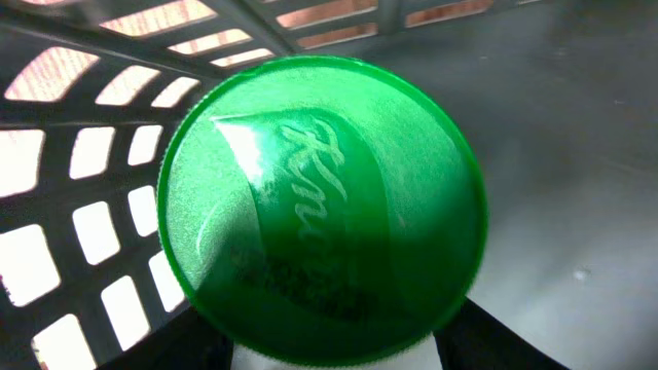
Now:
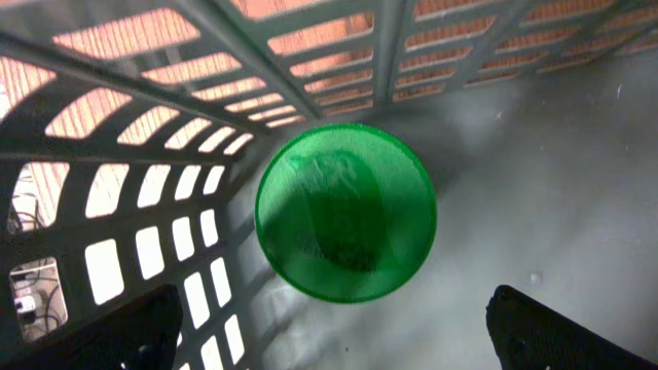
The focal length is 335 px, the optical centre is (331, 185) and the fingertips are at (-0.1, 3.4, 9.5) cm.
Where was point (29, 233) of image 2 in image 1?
out of view
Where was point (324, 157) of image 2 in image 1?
[284, 122]
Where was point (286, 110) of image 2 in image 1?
[239, 40]
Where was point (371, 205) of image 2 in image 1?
[368, 213]
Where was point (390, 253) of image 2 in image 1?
[393, 293]
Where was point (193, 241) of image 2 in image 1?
[117, 232]
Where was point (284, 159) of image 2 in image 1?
[208, 120]
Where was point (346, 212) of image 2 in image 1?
[322, 222]
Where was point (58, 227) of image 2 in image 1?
out of view
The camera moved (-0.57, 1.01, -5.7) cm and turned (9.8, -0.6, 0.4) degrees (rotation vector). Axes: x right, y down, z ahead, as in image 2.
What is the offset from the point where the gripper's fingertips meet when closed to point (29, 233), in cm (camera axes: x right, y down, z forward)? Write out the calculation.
Match in image 1: out of view, so can't triangulate
Depth by eye ≈ 9.9 cm
Right of the camera = (x - centre x) × depth / focal length = (29 - 331) × 9.9 / 335 = -8.9 cm
Down from the camera = (y - centre y) × depth / focal length = (233 - 185) × 9.9 / 335 = 1.4 cm
Offset = (right, down, depth) - fingertips = (-8.9, 1.4, 9.9) - (-0.1, 3.4, 9.5) = (-8.8, -2.0, 0.4) cm
If I closed now, would that point be between the fingertips? no
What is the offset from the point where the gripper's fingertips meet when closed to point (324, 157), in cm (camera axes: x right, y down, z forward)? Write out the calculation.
Match in image 1: (284, 122)
Lens distortion: small
Without the rotation = (284, 122) rotated by (-9.8, 0.6, -0.4) degrees = (288, 180)
Shift in x = 288 - 324 = -36 px
Pixels from centre = 288 - 331 = -43 px
Depth = (focal length × move right - pixels from centre × move ahead) / shift = (335 × (-0.57) - (-43) × (-5.7)) / (-36) = (-190.95 - 245.1) / (-36) = -436.05 / (-36) = 12.1 cm
Right of the camera = (x - centre x) × depth / focal length = (324 - 331) × 12.1 / 335 = -0.3 cm
Down from the camera = (y - centre y) × depth / focal length = (157 - 185) × 12.1 / 335 = -1.0 cm
Offset = (right, down, depth) - fingertips = (-0.3, -1.0, 12.1) - (-0.1, 3.4, 9.5) = (-0.2, -4.4, 2.6) cm
If I closed now, would that point be between the fingertips? no
